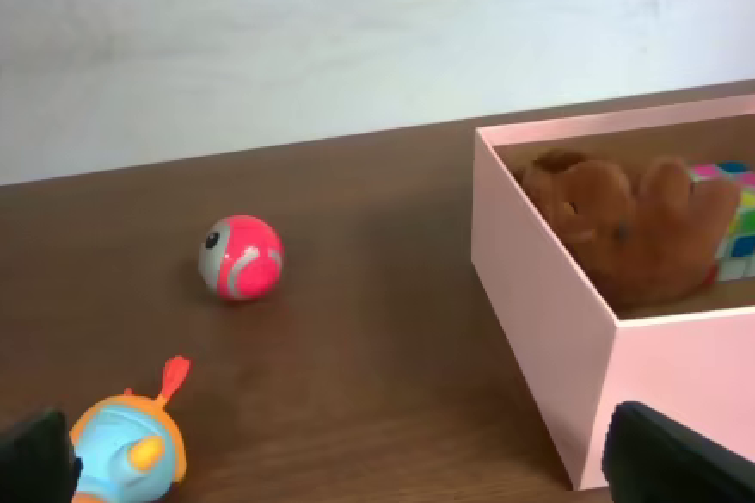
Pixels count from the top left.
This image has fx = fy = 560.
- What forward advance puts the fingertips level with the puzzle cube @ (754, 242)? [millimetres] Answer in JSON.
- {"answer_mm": 237}
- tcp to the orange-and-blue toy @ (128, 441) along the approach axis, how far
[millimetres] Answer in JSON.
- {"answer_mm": 111}
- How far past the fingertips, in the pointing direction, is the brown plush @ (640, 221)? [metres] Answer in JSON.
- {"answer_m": 0.223}
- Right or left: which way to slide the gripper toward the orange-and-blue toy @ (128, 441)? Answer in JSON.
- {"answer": "left"}
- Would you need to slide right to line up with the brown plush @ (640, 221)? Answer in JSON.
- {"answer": true}
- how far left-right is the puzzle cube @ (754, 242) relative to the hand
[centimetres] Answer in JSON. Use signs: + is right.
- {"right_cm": 25.3}
